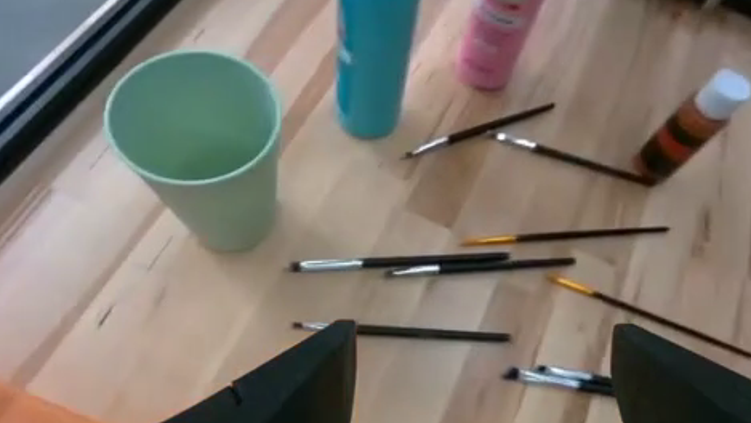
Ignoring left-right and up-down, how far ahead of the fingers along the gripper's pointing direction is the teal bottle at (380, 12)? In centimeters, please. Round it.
I'd say 22 centimeters.
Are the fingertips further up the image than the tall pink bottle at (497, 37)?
No.
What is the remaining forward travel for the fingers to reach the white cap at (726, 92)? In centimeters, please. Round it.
Around 26 centimeters to go.
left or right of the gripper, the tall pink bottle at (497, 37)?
Right, as far as I can tell.
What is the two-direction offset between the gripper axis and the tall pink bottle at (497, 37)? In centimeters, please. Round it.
You'd move 3 centimeters right and 8 centimeters up.
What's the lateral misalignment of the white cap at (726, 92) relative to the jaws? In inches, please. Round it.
I'd say 7 inches right.
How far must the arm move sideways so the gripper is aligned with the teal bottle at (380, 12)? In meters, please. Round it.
Estimate: 0.04 meters left.
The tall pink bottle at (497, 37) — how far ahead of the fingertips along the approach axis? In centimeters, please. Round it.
I'd say 32 centimeters.
